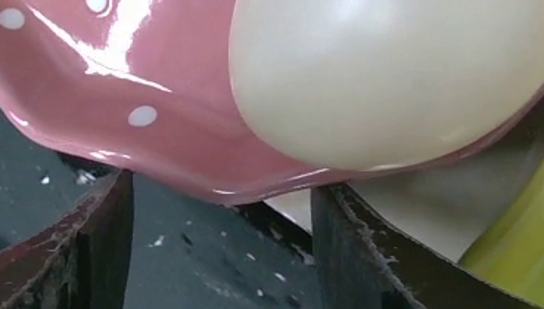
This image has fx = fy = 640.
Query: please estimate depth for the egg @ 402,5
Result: About 88mm
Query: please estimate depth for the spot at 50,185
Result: About 180mm
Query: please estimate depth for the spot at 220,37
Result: About 141mm
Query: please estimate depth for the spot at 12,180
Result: About 184mm
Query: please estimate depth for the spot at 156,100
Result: About 150mm
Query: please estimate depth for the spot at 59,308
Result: About 85mm
